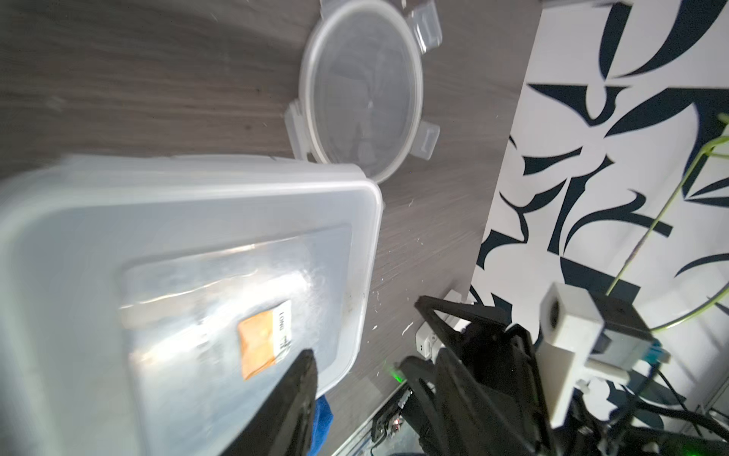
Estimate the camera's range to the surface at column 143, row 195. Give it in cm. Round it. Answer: 9
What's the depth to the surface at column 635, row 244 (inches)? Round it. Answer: 19
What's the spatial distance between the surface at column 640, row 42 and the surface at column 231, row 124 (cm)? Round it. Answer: 65
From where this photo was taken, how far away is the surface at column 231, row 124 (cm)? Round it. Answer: 17
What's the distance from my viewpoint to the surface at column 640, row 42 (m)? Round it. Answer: 0.43
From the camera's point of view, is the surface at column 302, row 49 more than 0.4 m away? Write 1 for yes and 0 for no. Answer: 0
